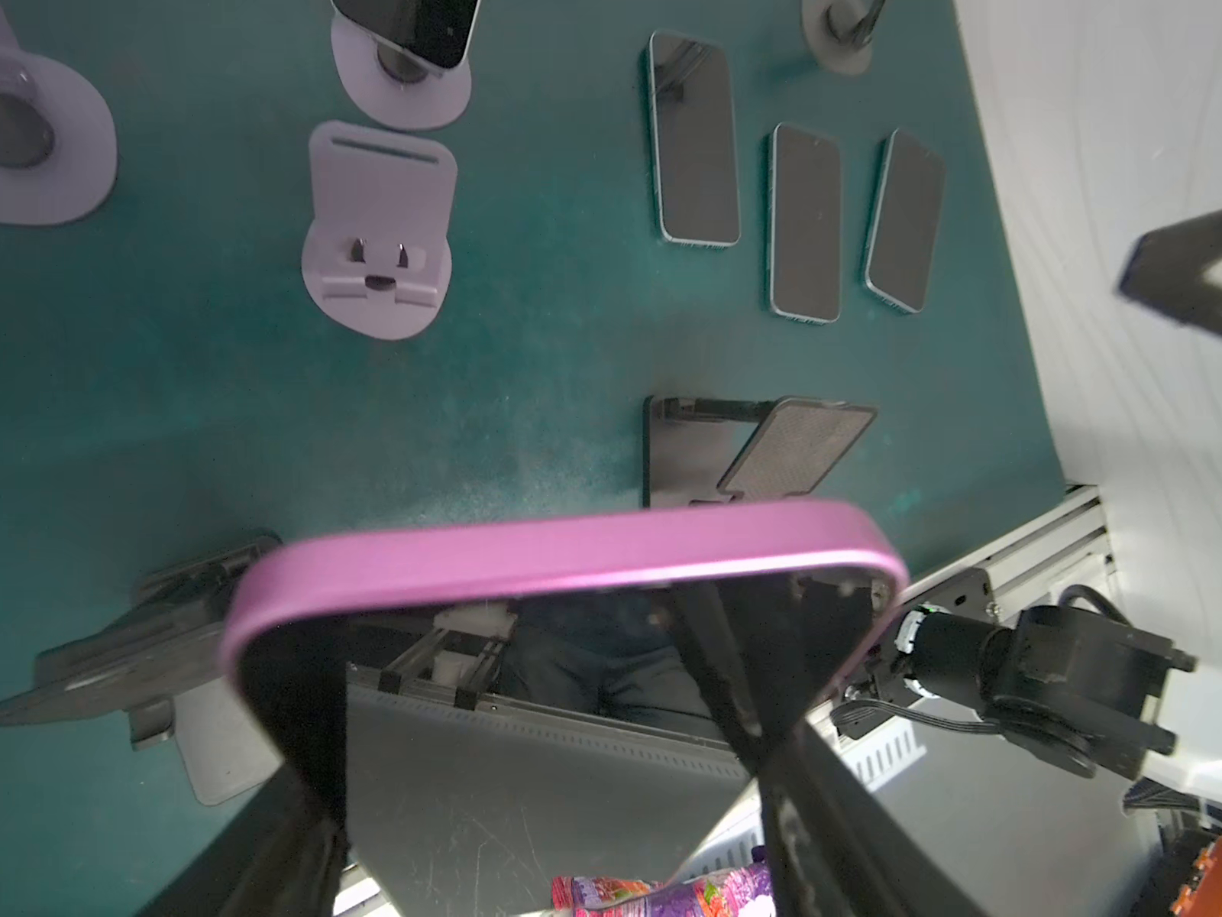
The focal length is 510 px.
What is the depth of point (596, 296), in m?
0.35
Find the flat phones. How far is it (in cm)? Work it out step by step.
Pixel: (803, 221)
Endpoints: (803, 321), (806, 130)
Size in the image = √((806 − 803)² + (321 − 130)²) = 191 px
True size ≈ 14.9 cm
Distance from the camera = focal length × true size ÷ size in the image = 510 × 14.9 ÷ 191 = 39.8 cm
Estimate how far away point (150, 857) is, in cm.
25.3
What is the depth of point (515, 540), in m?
0.05
